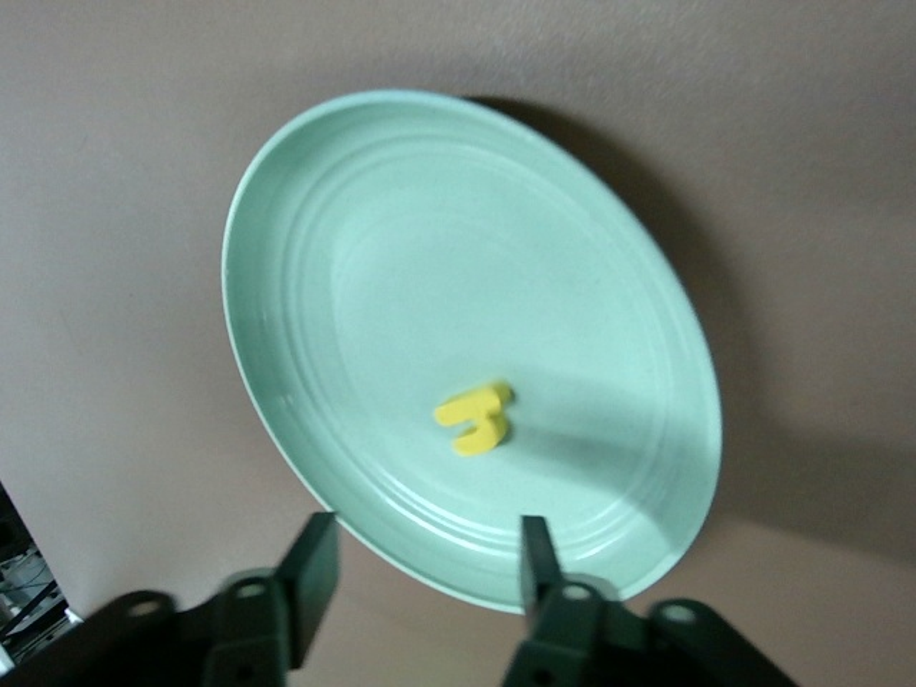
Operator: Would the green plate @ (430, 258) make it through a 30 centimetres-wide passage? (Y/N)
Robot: Y
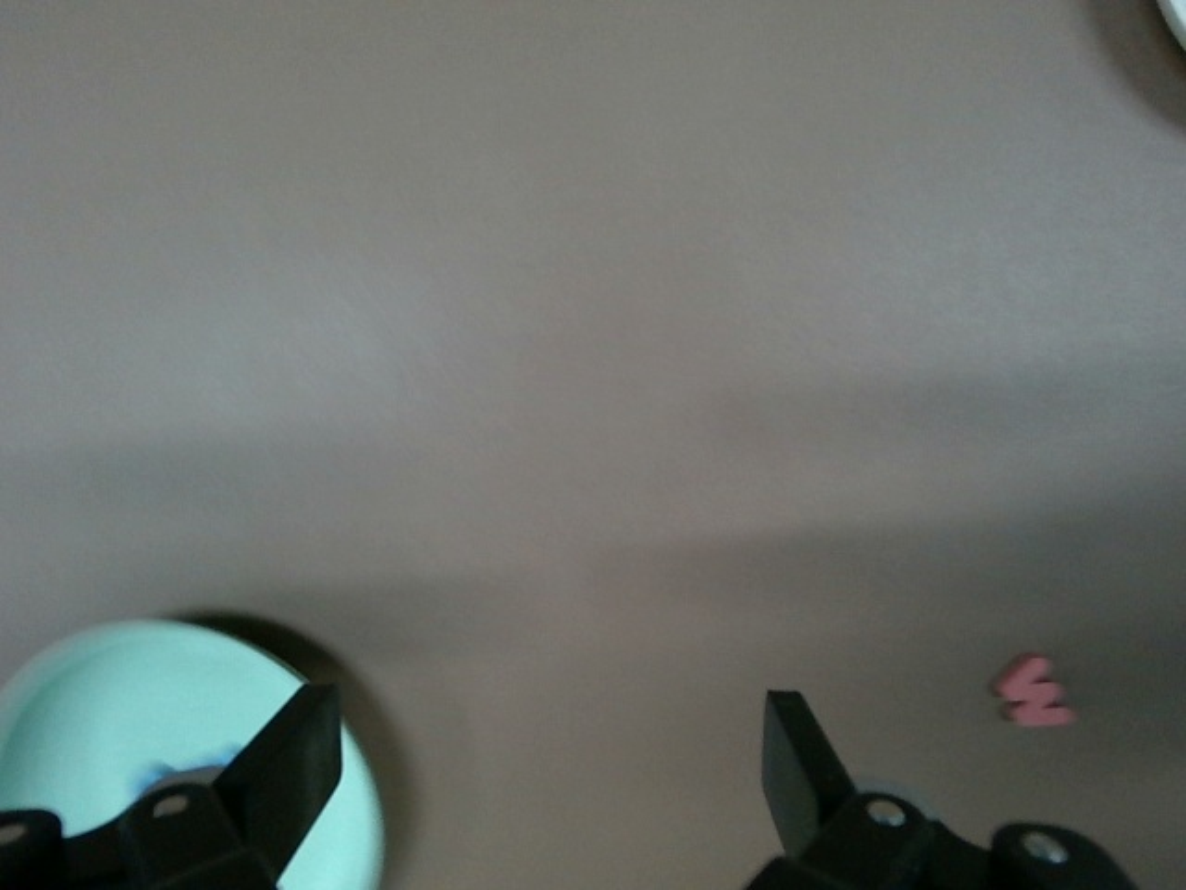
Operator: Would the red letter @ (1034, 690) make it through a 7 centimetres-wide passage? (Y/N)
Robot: Y
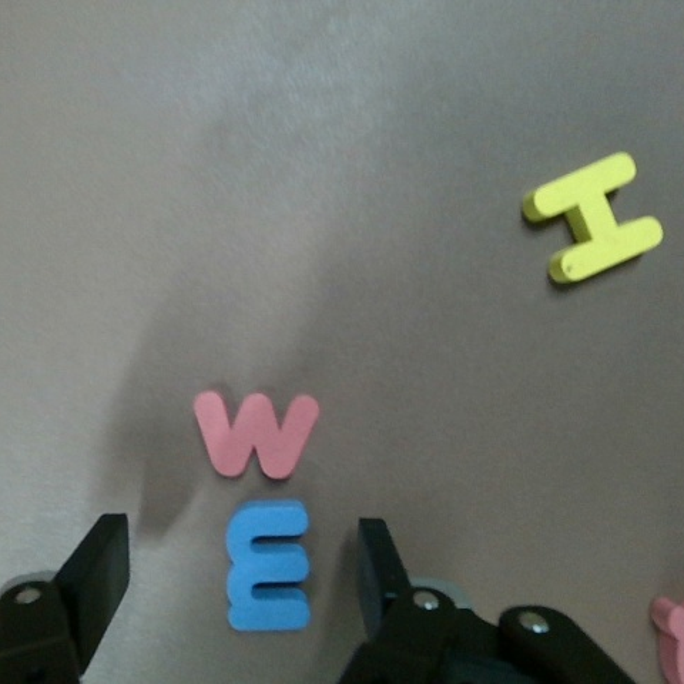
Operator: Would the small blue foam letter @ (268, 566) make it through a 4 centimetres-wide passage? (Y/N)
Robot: Y
